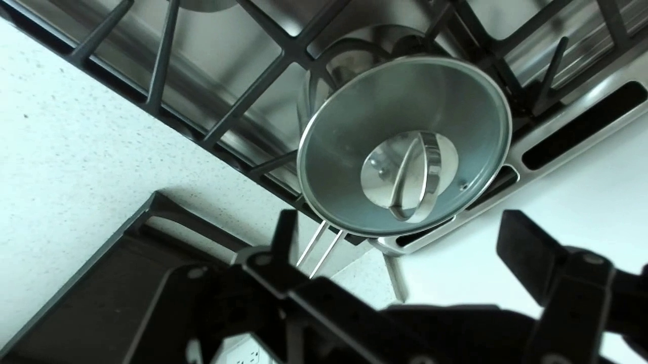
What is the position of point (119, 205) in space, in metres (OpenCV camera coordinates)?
(-0.263, 0.027, 0.473)

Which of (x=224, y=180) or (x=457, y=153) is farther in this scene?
(x=224, y=180)

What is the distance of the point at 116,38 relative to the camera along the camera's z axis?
1.132 ft

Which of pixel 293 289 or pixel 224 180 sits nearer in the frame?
pixel 293 289

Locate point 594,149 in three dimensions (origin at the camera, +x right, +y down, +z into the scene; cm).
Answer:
(30.9, -3.9, 42.9)

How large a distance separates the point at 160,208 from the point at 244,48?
216 millimetres

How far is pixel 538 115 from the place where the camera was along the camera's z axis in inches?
16.55

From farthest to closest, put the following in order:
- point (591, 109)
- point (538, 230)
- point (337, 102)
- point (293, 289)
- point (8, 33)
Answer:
1. point (591, 109)
2. point (8, 33)
3. point (337, 102)
4. point (538, 230)
5. point (293, 289)

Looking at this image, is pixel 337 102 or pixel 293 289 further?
pixel 337 102

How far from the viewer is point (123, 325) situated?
592 millimetres

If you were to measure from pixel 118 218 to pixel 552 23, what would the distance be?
1.859ft

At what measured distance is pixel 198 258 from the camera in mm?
533

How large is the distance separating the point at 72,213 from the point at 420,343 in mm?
523

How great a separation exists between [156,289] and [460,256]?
1.433ft

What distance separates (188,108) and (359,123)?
21.4cm

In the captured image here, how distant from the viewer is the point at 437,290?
49.5 cm

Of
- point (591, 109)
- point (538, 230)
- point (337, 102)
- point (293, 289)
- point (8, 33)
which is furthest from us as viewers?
point (591, 109)

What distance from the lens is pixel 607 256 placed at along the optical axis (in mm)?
390

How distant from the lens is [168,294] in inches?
3.86

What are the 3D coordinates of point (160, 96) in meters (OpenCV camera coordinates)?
(-0.156, -0.082, 0.349)

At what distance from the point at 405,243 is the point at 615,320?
403mm

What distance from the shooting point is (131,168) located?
0.44m

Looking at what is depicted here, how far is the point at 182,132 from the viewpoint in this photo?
1.243 feet
